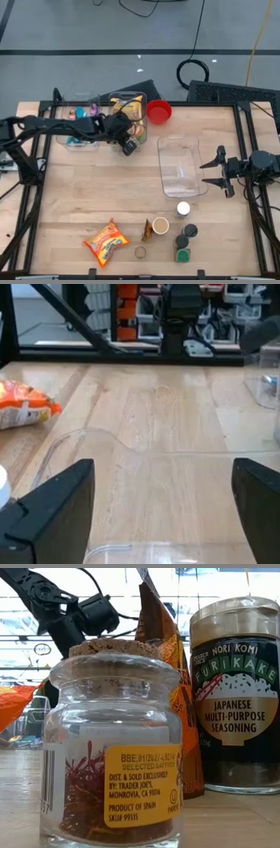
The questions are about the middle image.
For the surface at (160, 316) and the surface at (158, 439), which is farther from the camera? The surface at (160, 316).
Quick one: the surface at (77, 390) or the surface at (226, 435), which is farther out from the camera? The surface at (77, 390).
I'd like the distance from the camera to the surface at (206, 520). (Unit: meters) 0.329 m.
